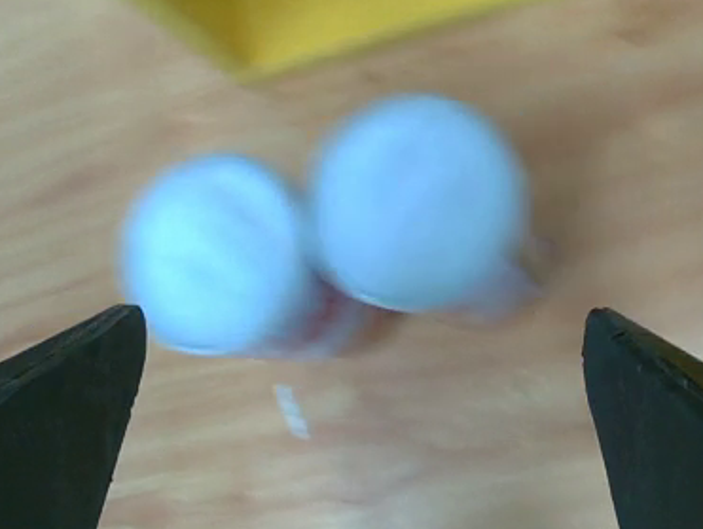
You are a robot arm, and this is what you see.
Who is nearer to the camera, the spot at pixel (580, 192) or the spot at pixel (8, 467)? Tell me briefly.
Closer: the spot at pixel (8, 467)
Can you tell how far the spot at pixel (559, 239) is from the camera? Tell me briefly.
Somewhere near 31.9 centimeters.
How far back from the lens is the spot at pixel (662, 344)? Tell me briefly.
Roughly 12.0 centimeters from the viewpoint.
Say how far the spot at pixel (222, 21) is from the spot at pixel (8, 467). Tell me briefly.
About 28.2 centimeters apart.
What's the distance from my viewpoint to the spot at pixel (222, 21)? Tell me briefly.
34.7 centimeters.
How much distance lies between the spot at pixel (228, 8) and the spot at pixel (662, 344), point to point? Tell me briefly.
Looks like 29.6 centimeters.
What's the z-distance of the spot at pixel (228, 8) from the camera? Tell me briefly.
That's 35.8 centimeters.
